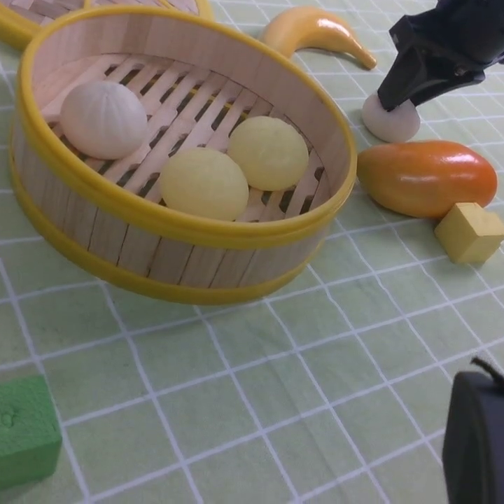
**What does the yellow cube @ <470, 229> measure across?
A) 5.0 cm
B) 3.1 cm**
A

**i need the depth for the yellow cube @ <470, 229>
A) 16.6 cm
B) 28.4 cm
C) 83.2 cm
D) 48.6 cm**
D

